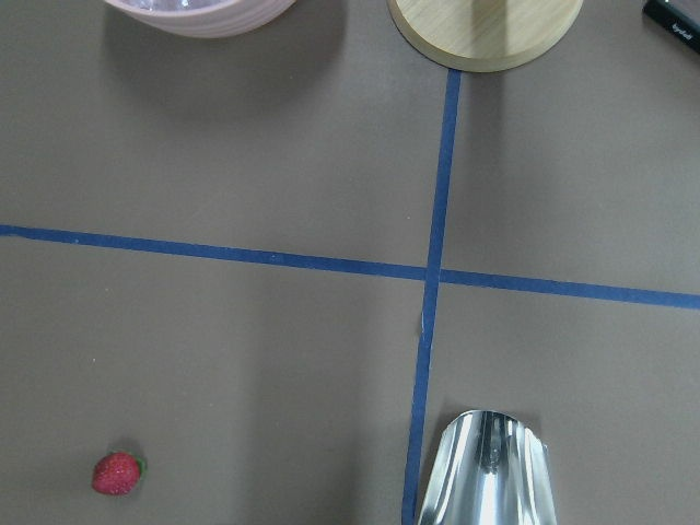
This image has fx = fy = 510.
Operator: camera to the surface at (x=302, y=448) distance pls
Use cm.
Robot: approximately 37.9 centimetres
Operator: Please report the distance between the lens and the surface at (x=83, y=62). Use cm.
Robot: approximately 42.0 centimetres
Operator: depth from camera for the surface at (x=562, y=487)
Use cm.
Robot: approximately 35.7 centimetres
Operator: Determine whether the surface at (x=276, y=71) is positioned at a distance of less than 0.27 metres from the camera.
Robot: no
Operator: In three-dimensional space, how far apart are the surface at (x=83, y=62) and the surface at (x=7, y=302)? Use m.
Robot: approximately 0.208 metres
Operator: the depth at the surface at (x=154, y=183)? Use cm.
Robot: approximately 40.6 centimetres
